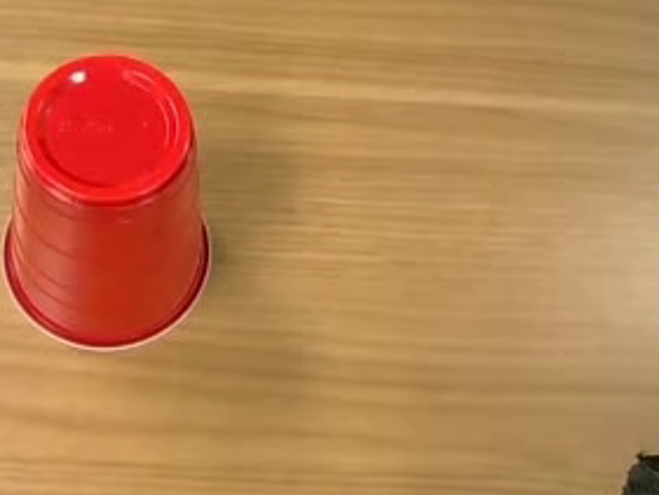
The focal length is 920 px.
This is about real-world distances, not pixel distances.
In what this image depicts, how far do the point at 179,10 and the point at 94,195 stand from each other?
0.676 ft

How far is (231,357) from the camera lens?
41.2cm

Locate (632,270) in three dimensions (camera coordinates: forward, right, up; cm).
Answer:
(47.6, 14.5, -1.0)

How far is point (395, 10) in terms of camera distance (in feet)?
1.675

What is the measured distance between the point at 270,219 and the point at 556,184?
0.150 metres

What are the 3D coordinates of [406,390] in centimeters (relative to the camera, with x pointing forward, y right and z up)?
(42.5, 3.3, -6.3)

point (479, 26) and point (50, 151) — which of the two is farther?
point (479, 26)

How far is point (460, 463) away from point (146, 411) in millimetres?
138

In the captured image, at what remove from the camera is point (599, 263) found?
0.473 m

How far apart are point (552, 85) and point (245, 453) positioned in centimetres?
26.1

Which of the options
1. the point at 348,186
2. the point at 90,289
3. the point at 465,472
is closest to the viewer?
the point at 90,289

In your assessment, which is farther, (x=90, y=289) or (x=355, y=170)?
(x=355, y=170)

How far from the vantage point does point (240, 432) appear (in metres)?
0.401

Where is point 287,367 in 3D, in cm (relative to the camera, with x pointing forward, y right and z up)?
(41.7, -2.0, -5.3)

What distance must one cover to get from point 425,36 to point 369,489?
0.803 feet

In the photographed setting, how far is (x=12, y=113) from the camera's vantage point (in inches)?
17.16

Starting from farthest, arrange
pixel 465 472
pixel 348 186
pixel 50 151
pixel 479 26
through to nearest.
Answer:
1. pixel 479 26
2. pixel 348 186
3. pixel 465 472
4. pixel 50 151

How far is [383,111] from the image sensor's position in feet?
1.584

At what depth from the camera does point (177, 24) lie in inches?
18.79

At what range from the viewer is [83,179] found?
30.9 centimetres

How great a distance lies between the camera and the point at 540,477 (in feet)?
1.390

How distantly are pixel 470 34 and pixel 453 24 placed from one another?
1.0 centimetres

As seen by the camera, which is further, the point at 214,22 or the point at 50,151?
the point at 214,22
